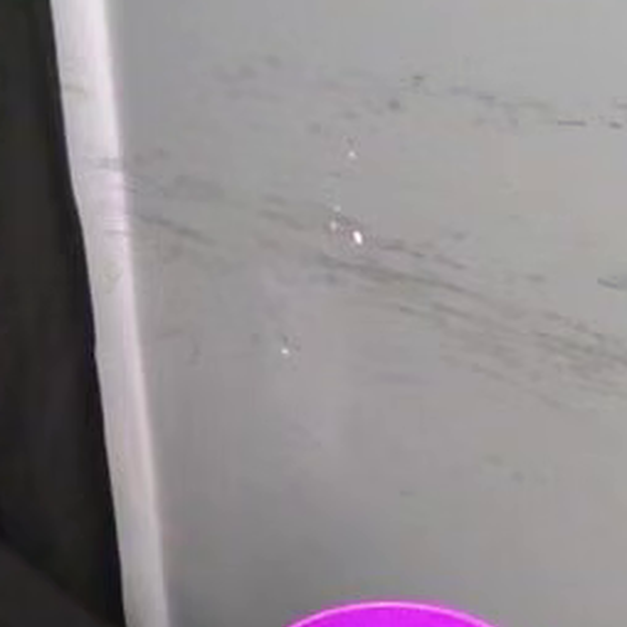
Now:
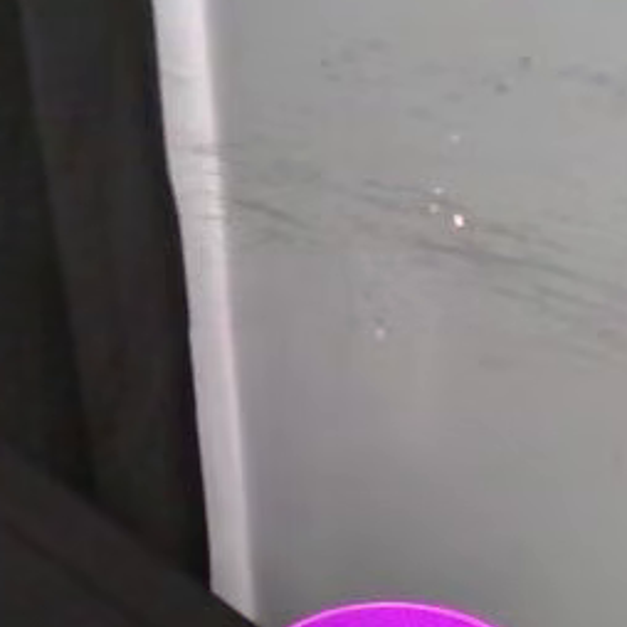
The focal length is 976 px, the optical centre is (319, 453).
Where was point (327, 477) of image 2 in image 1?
[236, 497]
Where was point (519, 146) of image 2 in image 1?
[415, 164]
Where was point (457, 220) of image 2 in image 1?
[357, 238]
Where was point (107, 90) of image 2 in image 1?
[3, 103]
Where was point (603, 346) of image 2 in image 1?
[500, 365]
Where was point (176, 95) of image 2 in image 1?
[78, 109]
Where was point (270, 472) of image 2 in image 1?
[181, 492]
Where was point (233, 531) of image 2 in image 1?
[146, 553]
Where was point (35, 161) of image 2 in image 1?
out of view
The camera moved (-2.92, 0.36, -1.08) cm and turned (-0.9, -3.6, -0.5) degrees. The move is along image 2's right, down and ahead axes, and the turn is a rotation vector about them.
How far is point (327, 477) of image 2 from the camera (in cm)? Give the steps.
In image 1: (236, 497)
Lens distortion: small
With the camera's turn undone = (236, 497) rotated by (0.9, 3.6, 0.5) degrees = (297, 481)
Disparity in x = 297 − 327 = -30 px
Pixels from centre = 297 − 319 = -22 px
Depth = (focal length × move right − pixels from centre × move ahead) / disparity = (976 × (-2.92) − (-22) × (-1.08)) / (-30) = (-2849.92 − 23.76) / (-30) = -2873.68 / (-30) = 95.8 cm
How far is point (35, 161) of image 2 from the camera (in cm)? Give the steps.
In image 1: out of view, so can't triangulate
Estimated depth ≈ 81.2 cm
